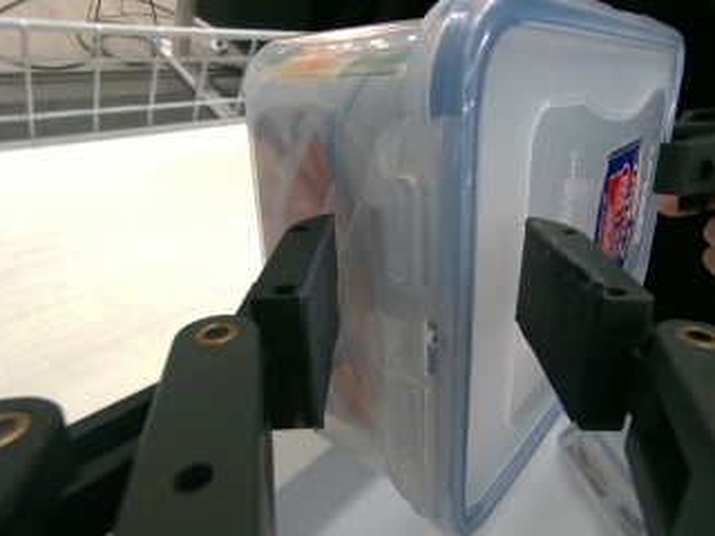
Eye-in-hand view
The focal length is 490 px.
Is the spot at pixel (590, 182) less than 0.08 m from the camera?
No
How far from the camera would you say the spot at pixel (12, 204) is? In metres, please. Tell me briefly.
Looks like 0.200 m.
What's the camera depth reading for the spot at pixel (342, 164)? In metres, please. Tell me briefly.
Roughly 0.131 m from the viewpoint.
